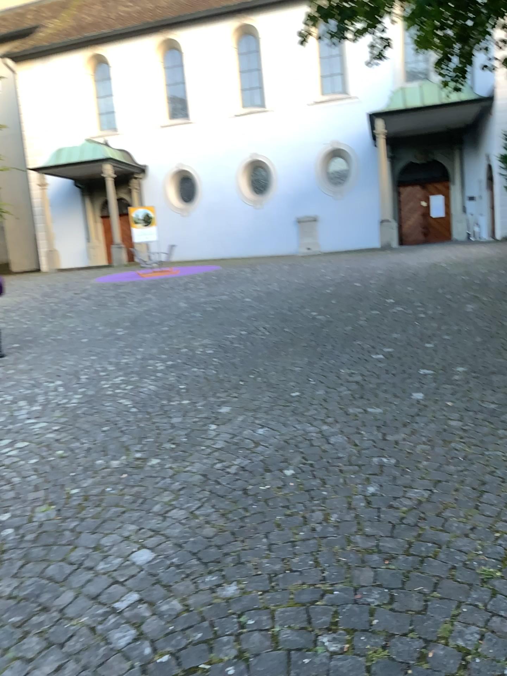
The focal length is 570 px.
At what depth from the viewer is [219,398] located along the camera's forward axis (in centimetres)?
430

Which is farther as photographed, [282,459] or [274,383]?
[274,383]

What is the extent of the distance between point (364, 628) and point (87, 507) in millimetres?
1536

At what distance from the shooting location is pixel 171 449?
340cm

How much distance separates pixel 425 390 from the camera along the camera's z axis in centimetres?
394

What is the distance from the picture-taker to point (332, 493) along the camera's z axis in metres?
2.63

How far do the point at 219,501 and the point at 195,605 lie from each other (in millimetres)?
717

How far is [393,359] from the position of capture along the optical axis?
487cm

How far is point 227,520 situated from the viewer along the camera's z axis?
2500 millimetres

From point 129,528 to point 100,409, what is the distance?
1937 millimetres

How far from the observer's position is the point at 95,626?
76.2 inches

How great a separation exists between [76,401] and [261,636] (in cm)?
321

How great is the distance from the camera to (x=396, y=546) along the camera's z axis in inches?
85.7

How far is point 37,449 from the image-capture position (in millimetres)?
3652

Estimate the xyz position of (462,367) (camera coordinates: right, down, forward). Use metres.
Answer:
(1.63, 0.28, 4.39)

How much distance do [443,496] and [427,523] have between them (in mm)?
234

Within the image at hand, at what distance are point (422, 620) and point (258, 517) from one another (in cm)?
87

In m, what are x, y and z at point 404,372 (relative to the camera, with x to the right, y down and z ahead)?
(1.19, 0.33, 4.45)

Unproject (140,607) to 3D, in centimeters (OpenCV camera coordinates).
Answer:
(-40, 98, 200)
